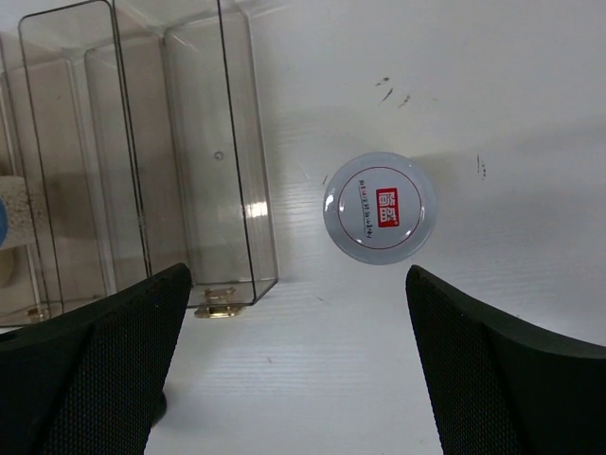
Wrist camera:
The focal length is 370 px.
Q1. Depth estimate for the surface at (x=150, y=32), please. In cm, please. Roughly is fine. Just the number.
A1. 31

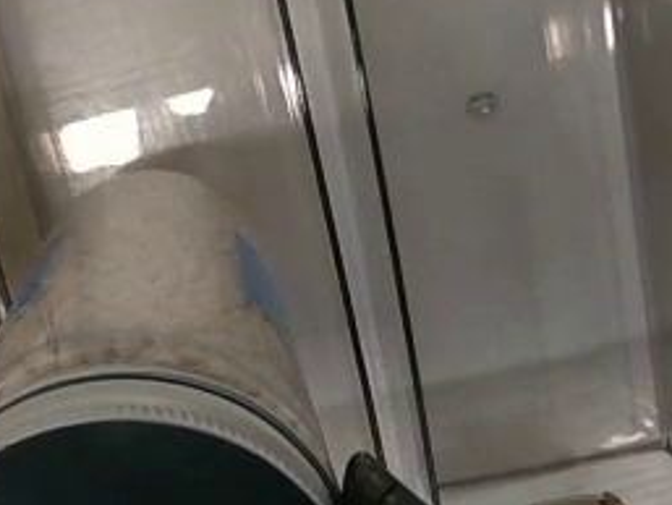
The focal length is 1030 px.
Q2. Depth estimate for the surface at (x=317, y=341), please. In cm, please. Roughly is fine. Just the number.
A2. 30

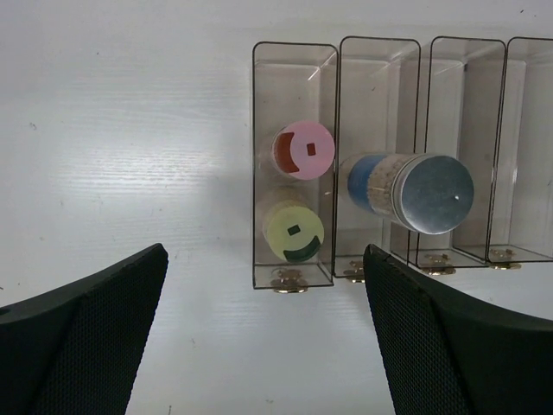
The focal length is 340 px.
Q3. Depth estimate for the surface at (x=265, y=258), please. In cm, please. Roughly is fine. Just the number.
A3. 39

